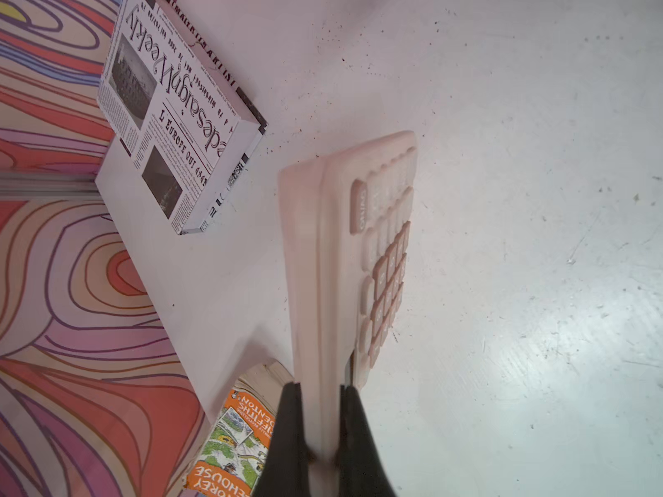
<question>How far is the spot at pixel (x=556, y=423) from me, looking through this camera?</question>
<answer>Estimated at 22.7 cm.</answer>
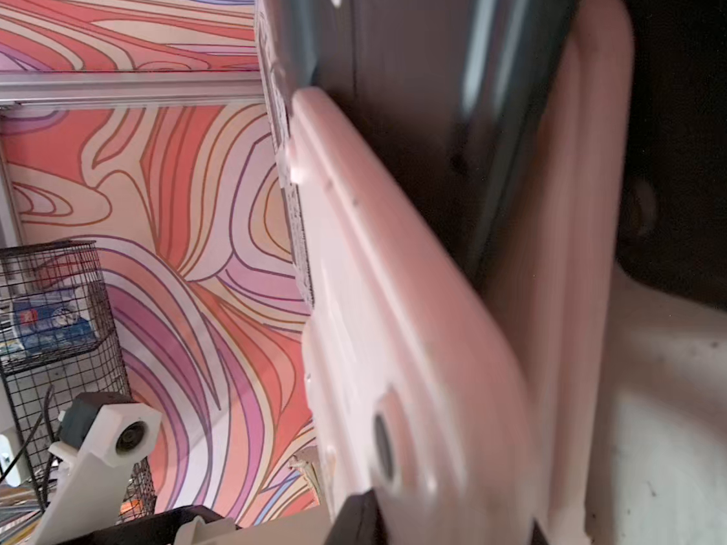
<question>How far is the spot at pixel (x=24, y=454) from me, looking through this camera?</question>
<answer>Estimated at 52.4 cm.</answer>
